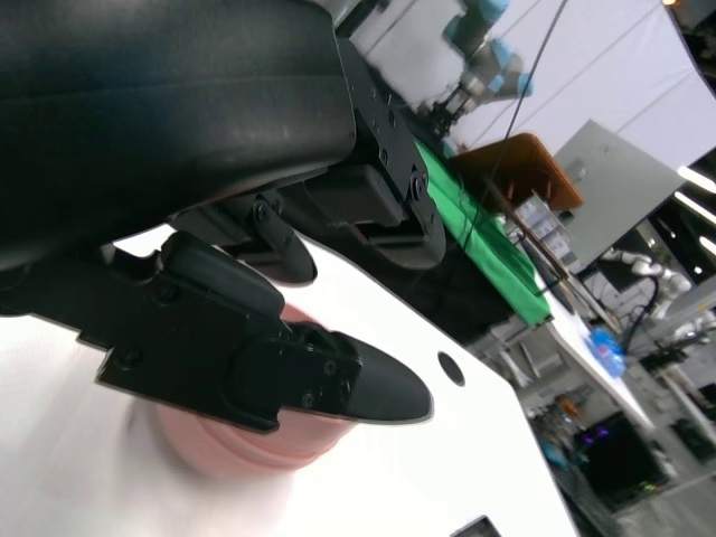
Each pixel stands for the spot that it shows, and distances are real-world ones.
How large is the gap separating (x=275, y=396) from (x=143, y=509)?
18.4 cm

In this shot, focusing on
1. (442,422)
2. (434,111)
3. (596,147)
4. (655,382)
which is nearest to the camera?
(442,422)

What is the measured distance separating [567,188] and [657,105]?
4.508 ft

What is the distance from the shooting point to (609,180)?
4.918 feet

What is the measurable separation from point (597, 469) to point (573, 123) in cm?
239.0

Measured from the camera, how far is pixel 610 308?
3762 millimetres

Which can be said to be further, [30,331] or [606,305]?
[606,305]

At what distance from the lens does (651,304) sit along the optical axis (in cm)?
287.7

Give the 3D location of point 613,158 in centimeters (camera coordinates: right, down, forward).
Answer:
(86.7, -38.4, 152.9)

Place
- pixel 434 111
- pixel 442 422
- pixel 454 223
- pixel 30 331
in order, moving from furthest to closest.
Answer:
pixel 434 111 > pixel 454 223 > pixel 442 422 > pixel 30 331

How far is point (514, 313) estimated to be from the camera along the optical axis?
1120mm

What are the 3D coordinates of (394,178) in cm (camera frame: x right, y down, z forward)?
(0.9, -2.5, 12.5)

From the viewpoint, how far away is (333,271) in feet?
1.97

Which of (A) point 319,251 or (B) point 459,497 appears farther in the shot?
(A) point 319,251

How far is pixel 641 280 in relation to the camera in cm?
290.5

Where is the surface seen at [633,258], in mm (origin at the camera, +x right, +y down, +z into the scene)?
(1654, -60, 2701)

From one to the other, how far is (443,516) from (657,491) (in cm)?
320.5

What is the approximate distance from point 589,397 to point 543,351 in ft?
2.75

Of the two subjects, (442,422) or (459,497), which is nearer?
(459,497)

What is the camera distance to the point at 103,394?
0.26 metres

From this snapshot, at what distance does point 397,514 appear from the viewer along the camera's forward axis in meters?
0.37

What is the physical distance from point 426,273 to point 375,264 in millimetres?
126

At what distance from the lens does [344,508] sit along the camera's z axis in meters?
0.33
